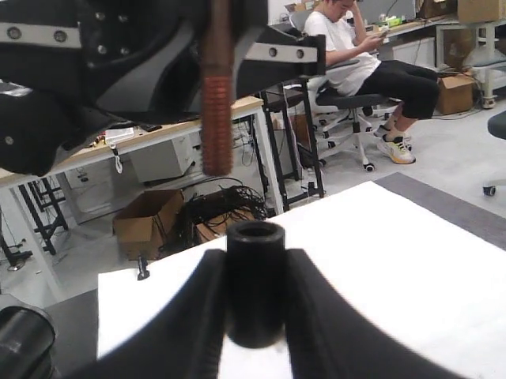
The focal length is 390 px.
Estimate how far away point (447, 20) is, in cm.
333.0
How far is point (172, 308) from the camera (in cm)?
8.3
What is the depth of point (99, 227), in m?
2.83
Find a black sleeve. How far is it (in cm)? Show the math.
Location: (254, 309)
Endpoints: (255, 220), (255, 348)
Size in pixels = 348 − 220 = 128 px
Real size ≈ 3.5 cm
Depth = focal length × real size / size in pixels = 390 × 3.5 / 128 = 10.7 cm
